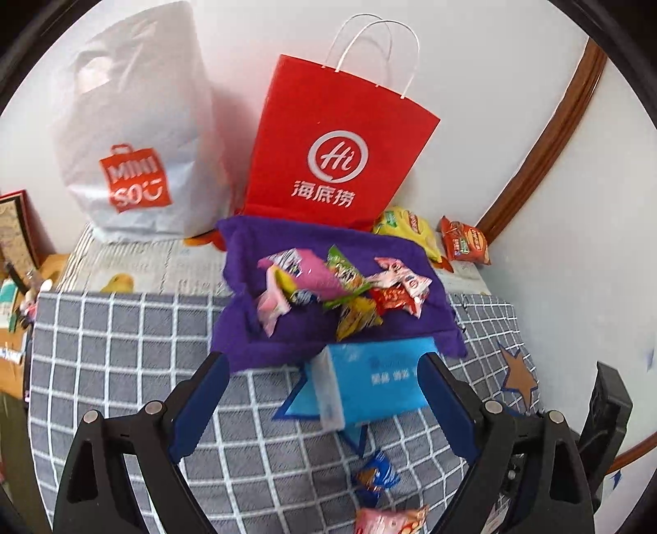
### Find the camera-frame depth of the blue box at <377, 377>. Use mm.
244mm

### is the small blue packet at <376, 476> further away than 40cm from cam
no

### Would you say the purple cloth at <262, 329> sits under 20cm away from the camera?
no

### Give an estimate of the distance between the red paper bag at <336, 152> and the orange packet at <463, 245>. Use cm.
44.8cm

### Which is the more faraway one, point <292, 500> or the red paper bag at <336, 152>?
the red paper bag at <336, 152>

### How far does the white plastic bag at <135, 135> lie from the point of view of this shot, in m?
0.171m

